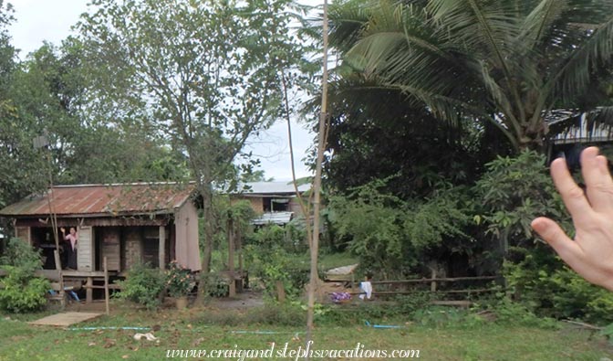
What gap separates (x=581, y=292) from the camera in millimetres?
7562

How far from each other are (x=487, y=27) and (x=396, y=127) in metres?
3.25

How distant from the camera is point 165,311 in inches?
404

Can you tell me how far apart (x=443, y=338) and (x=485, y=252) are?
3.06 m

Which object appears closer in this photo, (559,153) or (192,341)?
(192,341)

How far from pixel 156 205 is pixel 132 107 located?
2203 millimetres

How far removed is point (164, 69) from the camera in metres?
9.92

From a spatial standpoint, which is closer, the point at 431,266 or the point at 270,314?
the point at 270,314

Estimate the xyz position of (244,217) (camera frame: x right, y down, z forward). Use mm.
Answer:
(-1863, 1088, 15578)

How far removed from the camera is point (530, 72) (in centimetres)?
815

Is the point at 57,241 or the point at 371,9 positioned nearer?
the point at 371,9

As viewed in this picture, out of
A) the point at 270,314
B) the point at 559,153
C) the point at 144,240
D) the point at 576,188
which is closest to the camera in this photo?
the point at 576,188

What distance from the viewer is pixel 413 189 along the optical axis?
34.2ft

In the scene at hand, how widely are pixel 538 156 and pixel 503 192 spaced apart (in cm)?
81

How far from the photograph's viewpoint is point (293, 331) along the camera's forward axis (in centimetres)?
822

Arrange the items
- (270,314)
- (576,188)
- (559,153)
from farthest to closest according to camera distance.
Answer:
(559,153), (270,314), (576,188)

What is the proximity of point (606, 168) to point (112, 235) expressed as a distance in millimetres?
12517

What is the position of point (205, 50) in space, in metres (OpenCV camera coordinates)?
(-1.91, -2.45, 9.88)

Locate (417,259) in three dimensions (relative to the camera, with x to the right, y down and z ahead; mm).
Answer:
(2138, 1513, 10078)

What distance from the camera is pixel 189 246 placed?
508 inches

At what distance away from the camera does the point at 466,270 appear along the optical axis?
1114cm

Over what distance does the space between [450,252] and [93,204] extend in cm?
825

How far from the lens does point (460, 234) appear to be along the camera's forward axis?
9477mm
